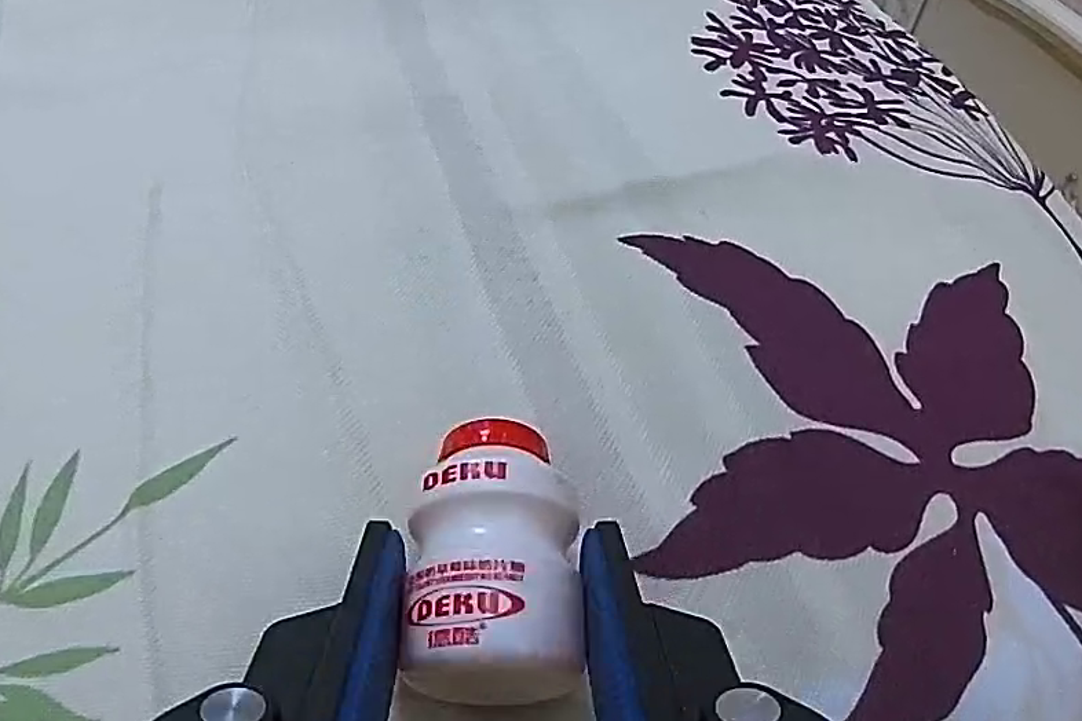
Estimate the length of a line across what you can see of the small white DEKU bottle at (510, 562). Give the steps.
Physical span ≈ 2.3 cm
Edge pixels: (409, 562), (577, 562)
Apparent span = 577 - 409 = 168 px
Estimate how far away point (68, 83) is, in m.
0.210
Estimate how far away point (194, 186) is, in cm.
18.7
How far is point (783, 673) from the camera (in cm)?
12.7
